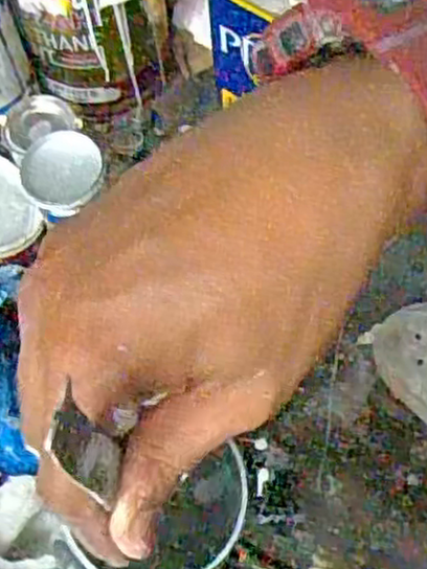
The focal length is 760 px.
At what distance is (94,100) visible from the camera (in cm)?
83.5

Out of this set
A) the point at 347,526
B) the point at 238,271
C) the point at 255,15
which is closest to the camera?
the point at 238,271

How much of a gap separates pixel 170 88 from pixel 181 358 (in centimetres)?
73.1

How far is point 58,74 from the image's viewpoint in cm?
80.8

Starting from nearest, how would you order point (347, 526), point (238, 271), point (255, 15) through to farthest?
point (238, 271) < point (255, 15) < point (347, 526)

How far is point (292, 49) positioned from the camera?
0.731 ft

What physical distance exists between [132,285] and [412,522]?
596mm

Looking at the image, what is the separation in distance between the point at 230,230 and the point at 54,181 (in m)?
0.502

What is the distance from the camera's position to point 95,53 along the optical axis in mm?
768

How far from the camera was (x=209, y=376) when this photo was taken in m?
0.203

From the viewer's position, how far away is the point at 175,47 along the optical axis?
2.873 ft

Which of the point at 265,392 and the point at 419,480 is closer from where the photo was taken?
the point at 265,392

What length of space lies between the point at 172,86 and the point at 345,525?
51.7 cm

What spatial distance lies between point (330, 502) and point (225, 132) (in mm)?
573

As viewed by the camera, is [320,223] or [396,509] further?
[396,509]

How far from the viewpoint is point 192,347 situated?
196 mm

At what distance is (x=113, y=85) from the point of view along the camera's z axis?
83.1cm

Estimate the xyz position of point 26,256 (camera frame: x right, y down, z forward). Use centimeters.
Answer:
(-17.9, -2.6, 73.3)

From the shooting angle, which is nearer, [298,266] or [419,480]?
[298,266]

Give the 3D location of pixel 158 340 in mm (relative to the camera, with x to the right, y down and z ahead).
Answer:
(-14, 14, 194)

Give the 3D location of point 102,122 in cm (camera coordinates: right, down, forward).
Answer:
(-12.3, -17.8, 84.5)

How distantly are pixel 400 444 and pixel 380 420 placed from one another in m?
0.028

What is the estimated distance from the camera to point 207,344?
0.197m
